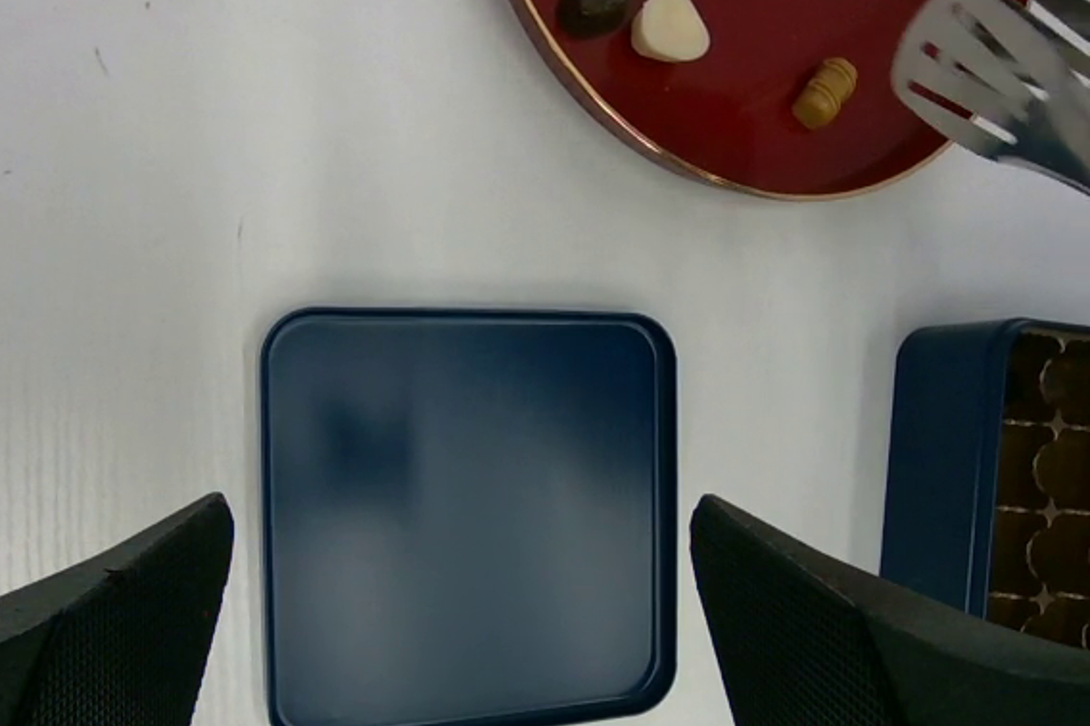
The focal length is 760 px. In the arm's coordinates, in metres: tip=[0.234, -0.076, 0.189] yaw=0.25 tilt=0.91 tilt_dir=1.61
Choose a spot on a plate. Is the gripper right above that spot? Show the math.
Plate: at (712, 118)
Spot straight below the gripper: (354, 467)
Offset right in the picture ≈ 0.168 m
Offset up in the picture ≈ 0.165 m
Picture right, in the arm's axes = (cos(yaw), sin(yaw)) = (cos(0.25), sin(0.25)) = (0.969, 0.247)
Picture up, in the arm's axes = (-sin(yaw), cos(yaw)) = (-0.247, 0.969)
Move = offset right * picture right + offset up * picture up = 0.168 * (0.969, 0.247) + 0.165 * (-0.247, 0.969) = (0.122, 0.201) m
Target = tip + move = (0.234, -0.076) + (0.122, 0.201) = (0.356, 0.125) m
Length of the move = sqrt(0.122^2 + 0.201^2) = 0.235 m
Lined up (within 0.02 m)? 0.235 >= 0.02, so no
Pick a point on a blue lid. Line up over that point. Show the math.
Blue lid: at (469, 465)
Spot straight below the gripper: (354, 467)
Offset right in the picture ≈ 0.051 m
Offset up in the picture ≈ 0.000 m
Picture right, in the arm's axes = (cos(yaw), sin(yaw)) = (cos(0.25), sin(0.25)) = (0.969, 0.247)
Picture up, in the arm's axes = (-sin(yaw), cos(yaw)) = (-0.247, 0.969)
Move = offset right * picture right + offset up * picture up = 0.051 * (0.969, 0.247) + 0.000 * (-0.247, 0.969) = (0.049, 0.013) m
Target = tip + move = (0.234, -0.076) + (0.049, 0.013) = (0.283, -0.063) m
Length of the move = sqrt(0.049^2 + 0.013^2) = 0.051 m
Lined up before moving (within 0.02 m)? 0.051 >= 0.02, so no
